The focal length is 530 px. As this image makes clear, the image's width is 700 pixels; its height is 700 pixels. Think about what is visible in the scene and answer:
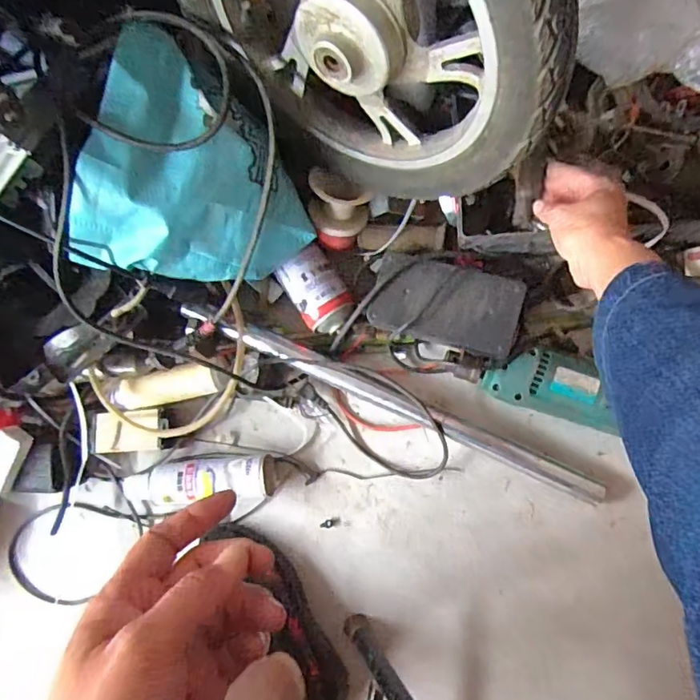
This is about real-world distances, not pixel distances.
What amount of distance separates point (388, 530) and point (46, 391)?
0.472 meters

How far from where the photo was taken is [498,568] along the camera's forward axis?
2.058ft

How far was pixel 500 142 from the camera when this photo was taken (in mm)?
425

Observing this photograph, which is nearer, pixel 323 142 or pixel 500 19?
pixel 500 19

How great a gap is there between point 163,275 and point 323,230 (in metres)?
0.185

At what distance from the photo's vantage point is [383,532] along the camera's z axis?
2.132ft

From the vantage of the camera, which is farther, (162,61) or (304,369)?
(304,369)

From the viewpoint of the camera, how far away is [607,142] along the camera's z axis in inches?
21.87

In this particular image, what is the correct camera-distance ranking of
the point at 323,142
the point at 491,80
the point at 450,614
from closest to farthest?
the point at 491,80
the point at 323,142
the point at 450,614

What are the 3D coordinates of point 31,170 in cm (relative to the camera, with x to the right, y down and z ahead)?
(-28.9, -16.3, 47.8)

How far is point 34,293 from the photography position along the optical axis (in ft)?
1.995

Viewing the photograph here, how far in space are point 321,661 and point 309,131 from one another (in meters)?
0.589

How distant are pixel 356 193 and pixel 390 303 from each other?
0.132 meters

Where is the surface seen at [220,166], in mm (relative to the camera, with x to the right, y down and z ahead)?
(-123, -174, 500)

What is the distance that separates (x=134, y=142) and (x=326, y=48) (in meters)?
0.192

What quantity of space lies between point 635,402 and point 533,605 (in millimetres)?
411

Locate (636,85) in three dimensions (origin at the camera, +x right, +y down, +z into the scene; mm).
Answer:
(296, -274, 544)

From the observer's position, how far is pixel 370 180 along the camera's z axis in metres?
0.565

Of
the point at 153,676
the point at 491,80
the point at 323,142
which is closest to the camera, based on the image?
the point at 153,676

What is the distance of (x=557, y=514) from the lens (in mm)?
615

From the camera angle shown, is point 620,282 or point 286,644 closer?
point 620,282

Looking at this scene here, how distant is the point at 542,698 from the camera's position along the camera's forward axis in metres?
0.597

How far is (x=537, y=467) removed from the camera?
59.9cm
